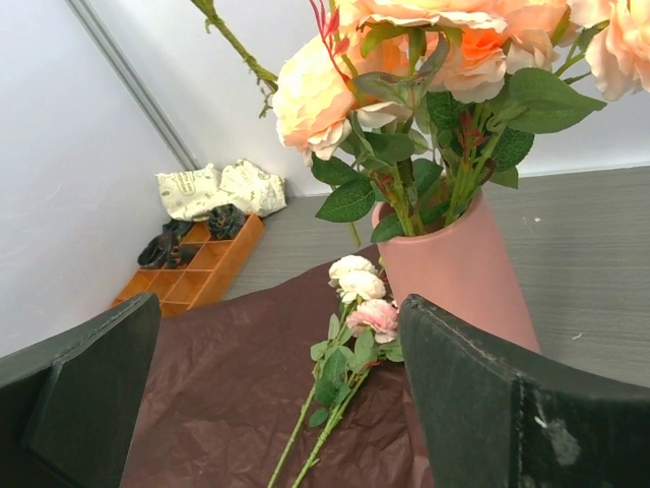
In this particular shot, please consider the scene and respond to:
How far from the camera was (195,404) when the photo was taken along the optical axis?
64.9 cm

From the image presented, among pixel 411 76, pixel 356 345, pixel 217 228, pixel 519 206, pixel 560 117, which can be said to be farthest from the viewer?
pixel 217 228

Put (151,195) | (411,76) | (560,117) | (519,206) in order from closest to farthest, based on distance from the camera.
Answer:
(411,76)
(560,117)
(519,206)
(151,195)

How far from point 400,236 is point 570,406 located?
27.7 centimetres

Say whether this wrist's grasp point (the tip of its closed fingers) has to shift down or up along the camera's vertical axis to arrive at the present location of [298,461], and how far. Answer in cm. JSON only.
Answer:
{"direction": "down", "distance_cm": 24.5}

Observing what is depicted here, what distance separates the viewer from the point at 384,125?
22.3 cm

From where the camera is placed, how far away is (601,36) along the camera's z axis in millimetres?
182

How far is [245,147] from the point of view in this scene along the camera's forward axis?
3.268ft

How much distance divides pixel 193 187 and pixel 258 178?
156 millimetres

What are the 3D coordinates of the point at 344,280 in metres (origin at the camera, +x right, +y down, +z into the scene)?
(0.029, 0.055, 0.672)

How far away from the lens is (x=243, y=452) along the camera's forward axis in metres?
0.57

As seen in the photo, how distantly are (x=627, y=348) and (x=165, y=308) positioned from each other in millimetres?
726

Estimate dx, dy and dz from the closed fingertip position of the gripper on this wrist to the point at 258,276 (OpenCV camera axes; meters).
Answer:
(-0.114, 0.043, 0.704)

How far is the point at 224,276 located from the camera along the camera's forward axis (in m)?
0.86

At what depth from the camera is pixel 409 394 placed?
534 mm

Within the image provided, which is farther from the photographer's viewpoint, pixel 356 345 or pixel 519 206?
pixel 519 206

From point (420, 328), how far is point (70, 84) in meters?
0.98

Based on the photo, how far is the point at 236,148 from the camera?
39.69 inches

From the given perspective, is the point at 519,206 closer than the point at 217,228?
Yes

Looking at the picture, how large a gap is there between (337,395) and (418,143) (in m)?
0.40

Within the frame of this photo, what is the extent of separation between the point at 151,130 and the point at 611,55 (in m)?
1.01

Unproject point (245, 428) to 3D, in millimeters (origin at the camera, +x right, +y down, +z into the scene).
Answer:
(-111, 255, 595)

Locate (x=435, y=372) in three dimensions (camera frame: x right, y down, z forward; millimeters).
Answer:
(29, 34, 117)

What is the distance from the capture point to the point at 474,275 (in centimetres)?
34.4

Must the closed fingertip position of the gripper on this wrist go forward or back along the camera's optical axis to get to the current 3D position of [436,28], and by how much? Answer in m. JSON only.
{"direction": "forward", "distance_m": 0.045}

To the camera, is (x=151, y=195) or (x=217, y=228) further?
(x=151, y=195)

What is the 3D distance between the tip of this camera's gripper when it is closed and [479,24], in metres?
0.13
